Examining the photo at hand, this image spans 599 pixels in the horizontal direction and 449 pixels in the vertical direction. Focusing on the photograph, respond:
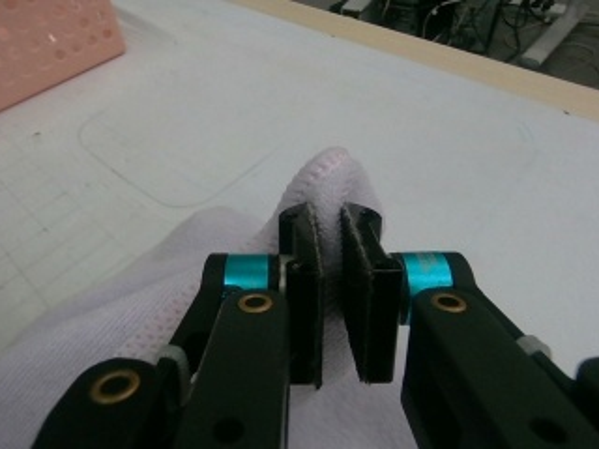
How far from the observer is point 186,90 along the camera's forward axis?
1.070ft

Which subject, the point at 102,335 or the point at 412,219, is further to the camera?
the point at 412,219

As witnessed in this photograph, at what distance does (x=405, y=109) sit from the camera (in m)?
0.29

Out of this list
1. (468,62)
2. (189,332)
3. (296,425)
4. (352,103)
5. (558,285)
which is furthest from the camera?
(468,62)

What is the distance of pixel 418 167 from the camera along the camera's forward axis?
0.25 metres

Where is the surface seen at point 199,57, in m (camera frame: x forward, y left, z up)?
(0.361, 0.090, 0.151)

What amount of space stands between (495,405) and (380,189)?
0.20 metres

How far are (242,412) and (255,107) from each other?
281 millimetres

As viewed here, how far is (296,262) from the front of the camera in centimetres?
8.4

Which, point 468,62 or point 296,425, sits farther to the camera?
point 468,62

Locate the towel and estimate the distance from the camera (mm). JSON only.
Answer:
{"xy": [328, 176], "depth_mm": 118}

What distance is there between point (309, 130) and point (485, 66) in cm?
18.0

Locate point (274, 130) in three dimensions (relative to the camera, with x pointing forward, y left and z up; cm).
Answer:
(28.6, 1.8, 6.7)

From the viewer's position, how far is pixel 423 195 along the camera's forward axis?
23.9 centimetres

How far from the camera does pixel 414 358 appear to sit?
2.89 inches

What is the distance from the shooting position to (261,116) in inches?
11.72

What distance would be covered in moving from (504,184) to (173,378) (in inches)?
9.16

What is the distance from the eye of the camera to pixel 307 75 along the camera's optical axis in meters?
0.33
